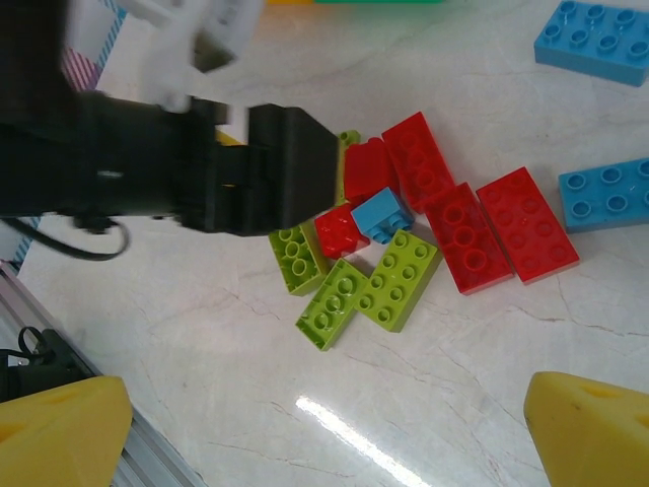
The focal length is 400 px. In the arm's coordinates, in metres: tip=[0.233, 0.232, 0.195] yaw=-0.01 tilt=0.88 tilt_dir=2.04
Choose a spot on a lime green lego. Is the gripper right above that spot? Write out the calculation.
Lime green lego: pixel (392, 291)
Going straight down, the gripper lands at: (470, 375)
Error right in the image ≈ -0.041 m
Error up in the image ≈ 0.054 m
Image right, in the arm's axes = (cos(yaw), sin(yaw)) = (cos(-0.01), sin(-0.01)) = (1.000, -0.010)
Image up, in the arm's axes = (-sin(yaw), cos(yaw)) = (0.010, 1.000)
Move = error right × image right + error up × image up = -0.041 × (1.000, -0.010) + 0.054 × (0.010, 1.000) = (-0.040, 0.054) m
Target = tip + move = (0.233, 0.232) + (-0.040, 0.054) = (0.193, 0.286) m
Length of the move = √((-0.040)² + 0.054²) = 0.067 m
Lined up (within 0.02 m)? 0.067 ≥ 0.02, so no
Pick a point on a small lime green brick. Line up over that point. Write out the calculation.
Small lime green brick: pixel (296, 248)
Going straight down, the gripper lands at: (470, 375)
Error right in the image ≈ -0.120 m
Error up in the image ≈ 0.097 m
Image right, in the arm's axes = (cos(yaw), sin(yaw)) = (cos(-0.01), sin(-0.01)) = (1.000, -0.010)
Image up, in the arm's axes = (-sin(yaw), cos(yaw)) = (0.010, 1.000)
Move = error right × image right + error up × image up = -0.120 × (1.000, -0.010) + 0.097 × (0.010, 1.000) = (-0.119, 0.098) m
Target = tip + move = (0.233, 0.232) + (-0.119, 0.098) = (0.114, 0.330) m
Length of the move = √((-0.119)² + 0.098²) = 0.154 m
Already lined up (within 0.02 m)? 0.154 ≥ 0.02, so no
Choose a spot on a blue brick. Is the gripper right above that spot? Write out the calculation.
Blue brick: pixel (606, 197)
Going straight down, the gripper lands at: (470, 375)
Error right in the image ≈ 0.085 m
Error up in the image ≈ 0.093 m
Image right, in the arm's axes = (cos(yaw), sin(yaw)) = (cos(-0.01), sin(-0.01)) = (1.000, -0.010)
Image up, in the arm's axes = (-sin(yaw), cos(yaw)) = (0.010, 1.000)
Move = error right × image right + error up × image up = 0.085 × (1.000, -0.010) + 0.093 × (0.010, 1.000) = (0.086, 0.092) m
Target = tip + move = (0.233, 0.232) + (0.086, 0.092) = (0.319, 0.324) m
Length of the move = √(0.086² + 0.092²) = 0.126 m
Lined up (within 0.02 m)? 0.126 ≥ 0.02, so no
